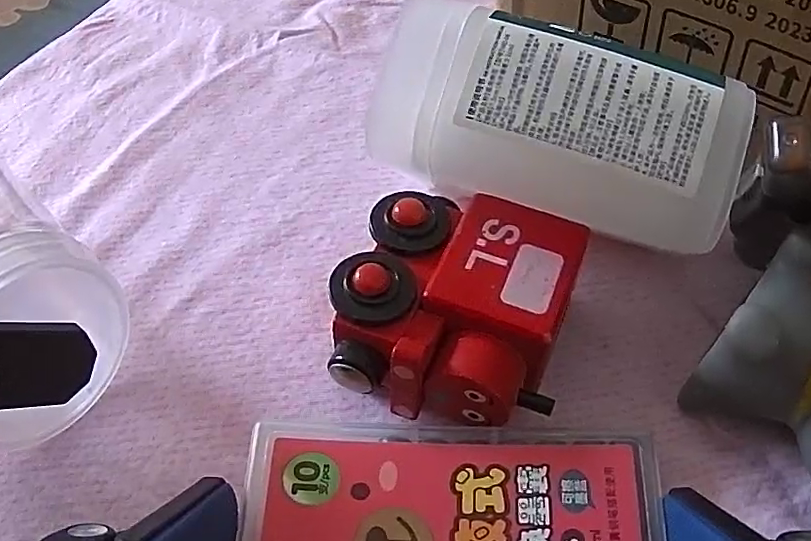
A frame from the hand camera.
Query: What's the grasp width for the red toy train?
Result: Close to 4.9 cm.
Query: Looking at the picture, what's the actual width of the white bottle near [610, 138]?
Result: About 4.0 cm across.
